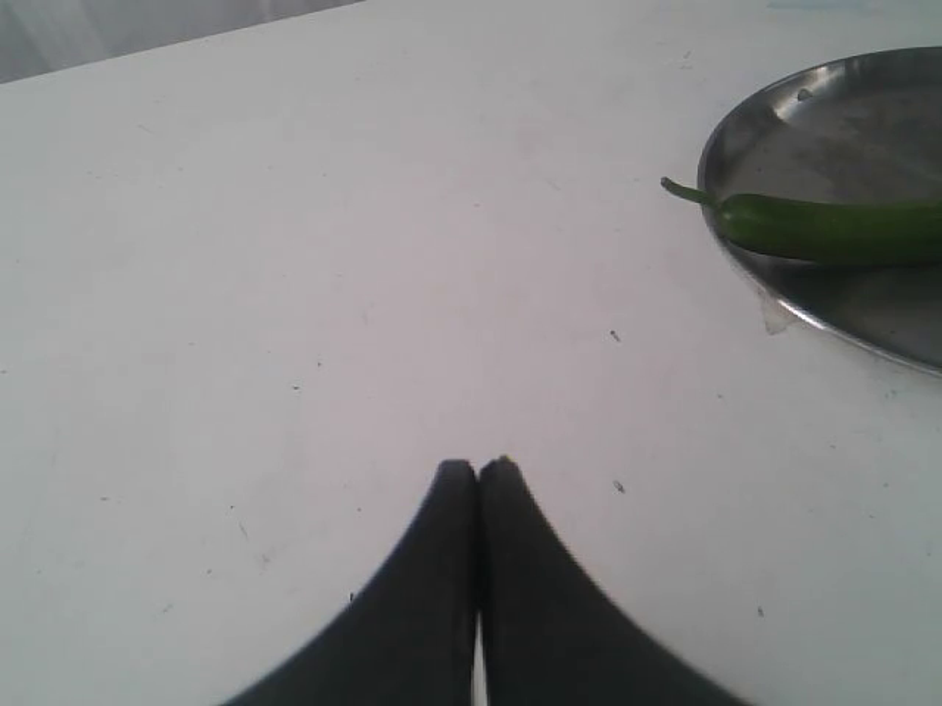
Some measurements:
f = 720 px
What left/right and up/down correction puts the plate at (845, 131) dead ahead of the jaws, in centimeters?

right 20.0cm and up 2.9cm

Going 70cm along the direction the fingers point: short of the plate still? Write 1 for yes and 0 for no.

0

